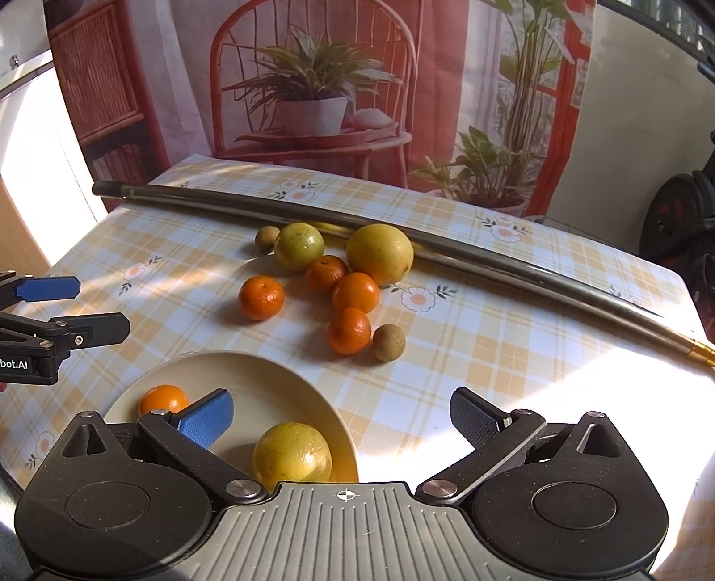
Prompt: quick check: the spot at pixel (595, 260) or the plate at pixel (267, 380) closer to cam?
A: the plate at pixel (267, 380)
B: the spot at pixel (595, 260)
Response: A

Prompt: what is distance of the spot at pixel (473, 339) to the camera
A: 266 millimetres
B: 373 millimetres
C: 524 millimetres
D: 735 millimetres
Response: A

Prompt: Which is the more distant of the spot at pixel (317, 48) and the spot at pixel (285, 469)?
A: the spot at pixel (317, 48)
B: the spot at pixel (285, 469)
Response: A

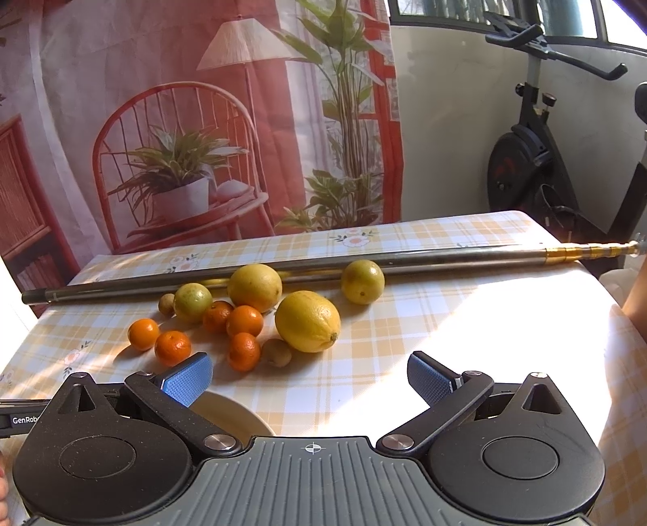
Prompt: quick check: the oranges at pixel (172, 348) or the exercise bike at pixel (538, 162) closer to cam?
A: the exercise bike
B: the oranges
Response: B

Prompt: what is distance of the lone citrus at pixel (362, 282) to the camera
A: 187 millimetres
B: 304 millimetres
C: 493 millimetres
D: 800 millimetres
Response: B

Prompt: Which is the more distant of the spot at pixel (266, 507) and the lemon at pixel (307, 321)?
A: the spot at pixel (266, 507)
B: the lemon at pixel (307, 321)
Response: B

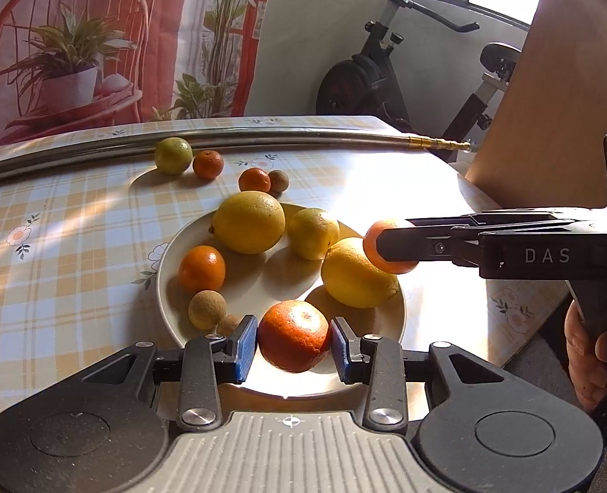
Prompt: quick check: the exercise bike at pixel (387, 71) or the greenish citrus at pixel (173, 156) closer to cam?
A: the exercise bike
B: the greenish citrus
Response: B

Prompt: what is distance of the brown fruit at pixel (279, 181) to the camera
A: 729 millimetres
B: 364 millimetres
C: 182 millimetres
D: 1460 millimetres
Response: B

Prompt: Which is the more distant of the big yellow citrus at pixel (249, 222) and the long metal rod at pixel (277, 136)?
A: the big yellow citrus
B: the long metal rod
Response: B

